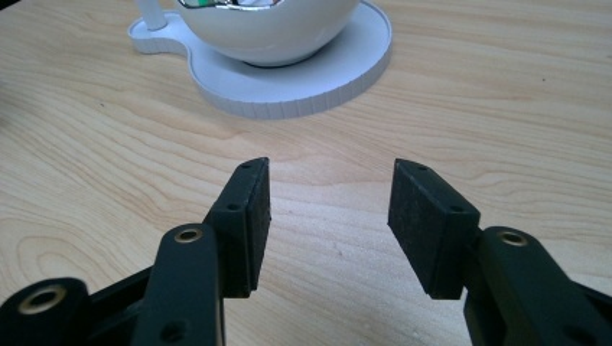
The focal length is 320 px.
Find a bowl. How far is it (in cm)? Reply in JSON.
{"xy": [269, 36], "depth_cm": 19.0}
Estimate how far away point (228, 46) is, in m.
0.20
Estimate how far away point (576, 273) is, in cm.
13.6
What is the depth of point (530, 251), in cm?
6.3
